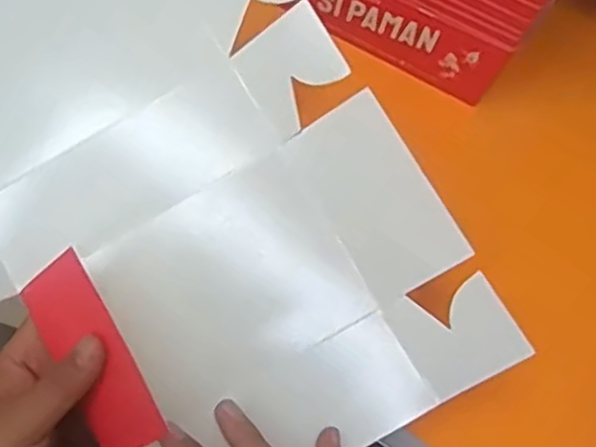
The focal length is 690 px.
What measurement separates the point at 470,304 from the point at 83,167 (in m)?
0.229

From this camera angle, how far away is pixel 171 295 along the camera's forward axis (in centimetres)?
38.4

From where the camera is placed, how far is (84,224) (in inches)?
15.25

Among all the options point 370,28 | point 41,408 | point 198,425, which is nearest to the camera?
point 41,408

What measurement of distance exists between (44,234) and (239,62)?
0.151 metres

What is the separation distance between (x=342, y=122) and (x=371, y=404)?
0.156 m

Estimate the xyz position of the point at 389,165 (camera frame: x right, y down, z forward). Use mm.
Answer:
(49, -31, 395)

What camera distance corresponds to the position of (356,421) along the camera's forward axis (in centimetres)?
37.0

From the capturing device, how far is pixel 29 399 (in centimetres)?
33.2

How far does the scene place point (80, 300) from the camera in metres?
0.350

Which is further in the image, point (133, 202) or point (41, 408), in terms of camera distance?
point (133, 202)

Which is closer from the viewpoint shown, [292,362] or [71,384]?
[71,384]

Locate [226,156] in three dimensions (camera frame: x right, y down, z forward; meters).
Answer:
(-0.042, -0.038, 0.398)

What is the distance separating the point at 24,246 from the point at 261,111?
158 millimetres

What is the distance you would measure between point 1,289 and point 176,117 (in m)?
0.141

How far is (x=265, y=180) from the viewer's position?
39.7cm

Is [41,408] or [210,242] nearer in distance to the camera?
[41,408]

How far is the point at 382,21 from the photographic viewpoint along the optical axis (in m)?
0.521

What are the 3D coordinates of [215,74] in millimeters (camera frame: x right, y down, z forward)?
(-49, -86, 406)

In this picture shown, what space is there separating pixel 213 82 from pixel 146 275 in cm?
11.9

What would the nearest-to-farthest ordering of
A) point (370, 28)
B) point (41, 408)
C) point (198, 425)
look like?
1. point (41, 408)
2. point (198, 425)
3. point (370, 28)

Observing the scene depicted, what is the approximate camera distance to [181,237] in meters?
0.389

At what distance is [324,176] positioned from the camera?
39.7 centimetres
